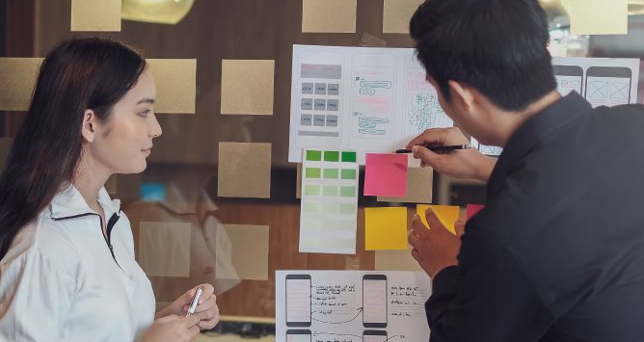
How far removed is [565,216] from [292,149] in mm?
935

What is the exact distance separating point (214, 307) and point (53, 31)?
0.90 meters

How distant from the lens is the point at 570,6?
1871 millimetres

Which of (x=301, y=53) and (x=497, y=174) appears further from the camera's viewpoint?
(x=301, y=53)

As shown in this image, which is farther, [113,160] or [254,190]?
[254,190]

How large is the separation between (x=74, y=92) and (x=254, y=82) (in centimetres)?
55

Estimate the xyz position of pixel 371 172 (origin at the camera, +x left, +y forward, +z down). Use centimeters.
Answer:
(-12, 195, 0)

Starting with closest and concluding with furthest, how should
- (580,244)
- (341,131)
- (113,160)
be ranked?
(580,244) → (113,160) → (341,131)

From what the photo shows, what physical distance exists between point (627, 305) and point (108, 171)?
1.00m

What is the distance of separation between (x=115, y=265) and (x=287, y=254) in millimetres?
520

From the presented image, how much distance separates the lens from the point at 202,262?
2.05m

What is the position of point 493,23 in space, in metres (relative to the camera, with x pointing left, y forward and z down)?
(-0.26, 1.23, -0.22)

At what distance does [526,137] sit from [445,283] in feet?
1.00

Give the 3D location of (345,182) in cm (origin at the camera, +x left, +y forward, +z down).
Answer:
(-6, 196, 3)

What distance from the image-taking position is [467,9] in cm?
125

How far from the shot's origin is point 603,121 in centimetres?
126

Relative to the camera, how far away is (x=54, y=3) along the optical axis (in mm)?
2141

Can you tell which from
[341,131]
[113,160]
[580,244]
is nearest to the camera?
[580,244]

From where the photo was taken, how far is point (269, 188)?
6.59 feet

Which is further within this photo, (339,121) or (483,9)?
(339,121)

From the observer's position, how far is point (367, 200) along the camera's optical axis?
1.96m

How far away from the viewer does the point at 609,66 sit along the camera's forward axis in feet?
6.10

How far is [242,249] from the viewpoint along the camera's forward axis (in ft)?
6.65
